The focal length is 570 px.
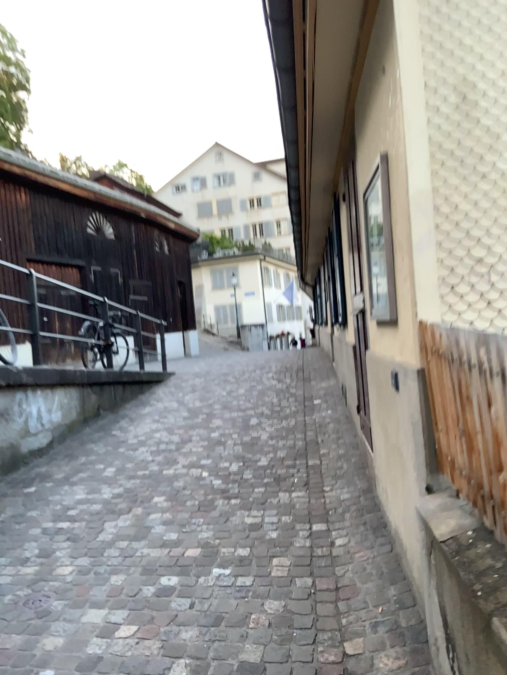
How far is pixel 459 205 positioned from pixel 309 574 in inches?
71.6

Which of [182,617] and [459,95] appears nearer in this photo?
[459,95]

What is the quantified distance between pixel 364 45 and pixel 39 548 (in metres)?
3.23

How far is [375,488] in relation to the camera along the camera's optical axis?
11.5 feet

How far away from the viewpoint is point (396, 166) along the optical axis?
2.24 m

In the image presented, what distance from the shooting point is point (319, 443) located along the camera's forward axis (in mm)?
4973

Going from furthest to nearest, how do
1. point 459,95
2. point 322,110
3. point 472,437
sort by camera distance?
point 322,110 → point 459,95 → point 472,437

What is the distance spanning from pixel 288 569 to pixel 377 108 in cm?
222

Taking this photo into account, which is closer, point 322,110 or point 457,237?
point 457,237

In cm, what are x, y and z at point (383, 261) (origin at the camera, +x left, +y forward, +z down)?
(-61, 266, -32)

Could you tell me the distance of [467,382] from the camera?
5.05 feet

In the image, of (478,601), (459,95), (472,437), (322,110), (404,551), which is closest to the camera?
(478,601)

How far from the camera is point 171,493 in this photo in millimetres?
3992

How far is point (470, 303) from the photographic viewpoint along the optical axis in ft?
6.52

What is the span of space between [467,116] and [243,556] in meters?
2.31

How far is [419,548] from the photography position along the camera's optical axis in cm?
189

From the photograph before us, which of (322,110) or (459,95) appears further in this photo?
(322,110)

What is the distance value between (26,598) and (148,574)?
574mm

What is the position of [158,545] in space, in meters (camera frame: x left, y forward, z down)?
(0.52, 3.16, 1.21)

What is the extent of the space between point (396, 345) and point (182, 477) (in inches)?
92.3

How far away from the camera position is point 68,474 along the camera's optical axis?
15.2ft

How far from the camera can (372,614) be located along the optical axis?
91.8 inches

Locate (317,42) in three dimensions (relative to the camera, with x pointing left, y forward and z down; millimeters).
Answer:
(-324, 2842, -1448)
